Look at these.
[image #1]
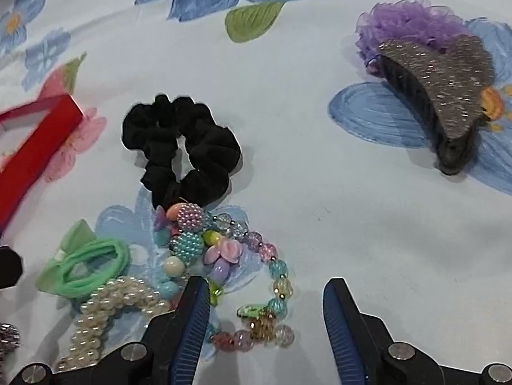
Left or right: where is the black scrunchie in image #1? left
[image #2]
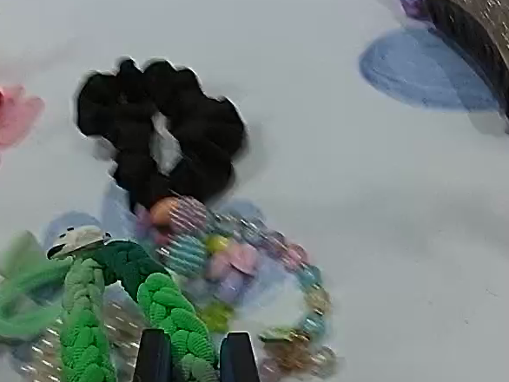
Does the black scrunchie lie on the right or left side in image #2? left
